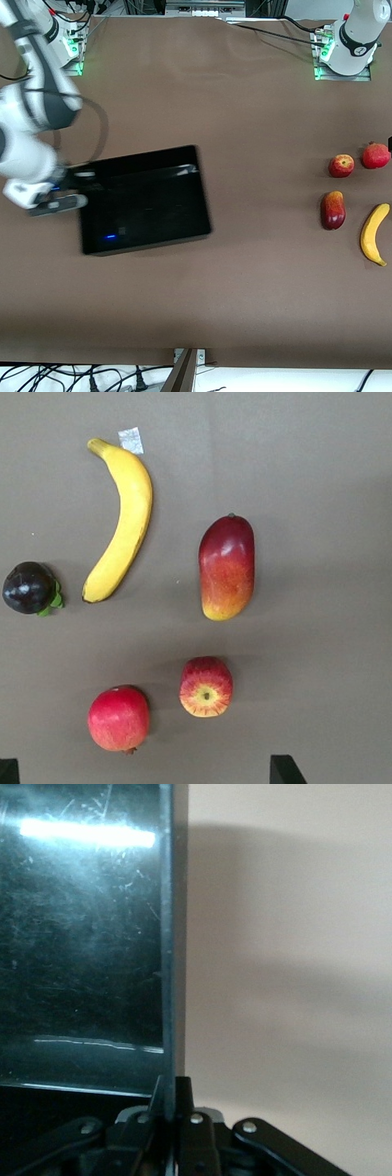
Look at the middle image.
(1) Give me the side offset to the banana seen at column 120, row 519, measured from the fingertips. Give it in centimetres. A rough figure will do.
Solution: 5 to the left
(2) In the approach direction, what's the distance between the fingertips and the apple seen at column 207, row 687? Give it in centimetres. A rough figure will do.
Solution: 32
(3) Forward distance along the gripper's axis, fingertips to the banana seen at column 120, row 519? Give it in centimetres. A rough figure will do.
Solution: 33
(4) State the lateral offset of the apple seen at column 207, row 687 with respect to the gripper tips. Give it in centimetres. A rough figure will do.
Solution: 5 to the right
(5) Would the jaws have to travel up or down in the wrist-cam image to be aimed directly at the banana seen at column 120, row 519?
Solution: up
